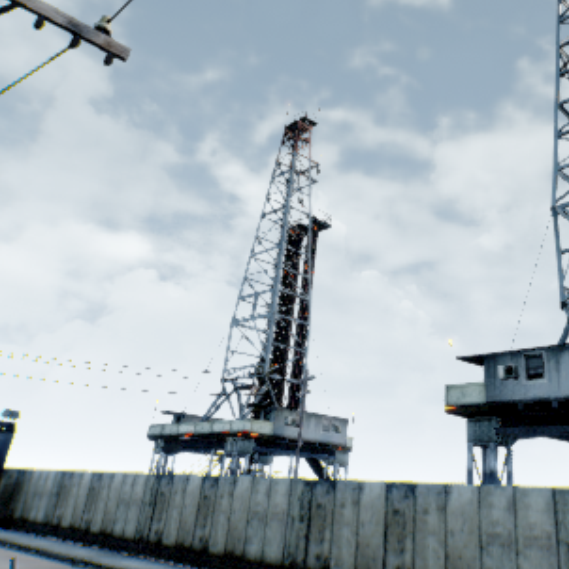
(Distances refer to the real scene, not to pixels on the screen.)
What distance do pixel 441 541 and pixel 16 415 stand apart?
36.0m

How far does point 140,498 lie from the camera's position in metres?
33.4

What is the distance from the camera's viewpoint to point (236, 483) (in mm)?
27699

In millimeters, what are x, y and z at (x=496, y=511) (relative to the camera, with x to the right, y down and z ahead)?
(6217, 6340, 17865)

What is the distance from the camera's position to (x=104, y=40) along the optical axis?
499 centimetres

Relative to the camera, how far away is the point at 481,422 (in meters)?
24.5

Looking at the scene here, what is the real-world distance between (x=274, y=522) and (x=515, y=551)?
10.5 metres

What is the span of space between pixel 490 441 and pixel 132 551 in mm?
18019

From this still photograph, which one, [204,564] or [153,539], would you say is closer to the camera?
[204,564]

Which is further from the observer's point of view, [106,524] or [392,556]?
[106,524]

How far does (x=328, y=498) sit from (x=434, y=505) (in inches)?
187

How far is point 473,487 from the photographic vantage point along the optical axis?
18.6m

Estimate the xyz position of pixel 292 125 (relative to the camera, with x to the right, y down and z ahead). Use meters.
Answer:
(1.11, -15.90, 58.22)

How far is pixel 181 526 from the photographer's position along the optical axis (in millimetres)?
29899

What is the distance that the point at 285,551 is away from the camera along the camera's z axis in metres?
24.3

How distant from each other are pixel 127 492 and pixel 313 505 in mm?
14092

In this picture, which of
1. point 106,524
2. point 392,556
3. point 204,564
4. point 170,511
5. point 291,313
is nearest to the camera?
point 392,556

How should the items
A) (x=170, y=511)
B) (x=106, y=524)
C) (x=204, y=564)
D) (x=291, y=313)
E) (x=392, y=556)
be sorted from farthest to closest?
1. (x=291, y=313)
2. (x=106, y=524)
3. (x=170, y=511)
4. (x=204, y=564)
5. (x=392, y=556)

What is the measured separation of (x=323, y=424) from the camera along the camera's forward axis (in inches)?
1825

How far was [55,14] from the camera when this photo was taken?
476 cm

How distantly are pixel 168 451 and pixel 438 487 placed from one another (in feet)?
112

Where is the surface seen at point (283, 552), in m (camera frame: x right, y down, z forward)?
(0.30, 9.48, 24.36)
